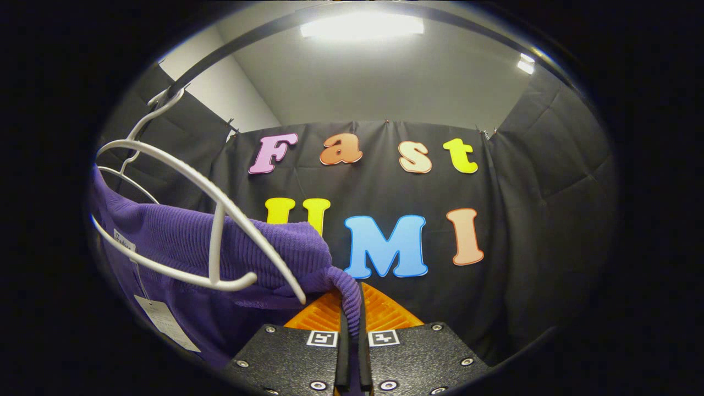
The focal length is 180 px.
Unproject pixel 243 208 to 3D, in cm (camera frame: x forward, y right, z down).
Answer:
(80.2, -57.3, 4.0)

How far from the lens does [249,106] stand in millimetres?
1778

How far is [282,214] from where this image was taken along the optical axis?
78.9cm

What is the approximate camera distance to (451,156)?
857 mm

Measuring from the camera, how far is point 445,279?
61.6 centimetres

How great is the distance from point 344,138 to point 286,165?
36.0cm

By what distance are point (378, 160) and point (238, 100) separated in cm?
212.2

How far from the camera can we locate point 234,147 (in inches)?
38.43

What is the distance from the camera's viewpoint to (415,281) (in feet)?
2.082

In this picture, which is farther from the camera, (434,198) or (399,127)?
(399,127)

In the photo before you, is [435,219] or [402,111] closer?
[435,219]

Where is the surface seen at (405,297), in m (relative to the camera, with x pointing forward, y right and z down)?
(0.614, 0.220, 0.449)

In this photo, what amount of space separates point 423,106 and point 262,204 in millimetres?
2464

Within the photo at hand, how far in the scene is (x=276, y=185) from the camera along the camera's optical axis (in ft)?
2.773

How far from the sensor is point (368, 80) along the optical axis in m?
1.687

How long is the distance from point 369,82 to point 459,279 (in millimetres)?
2369

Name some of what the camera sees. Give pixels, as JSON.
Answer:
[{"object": "paper tag", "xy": [165, 321]}]

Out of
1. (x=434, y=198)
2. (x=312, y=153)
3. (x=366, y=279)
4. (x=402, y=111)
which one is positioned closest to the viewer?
(x=366, y=279)
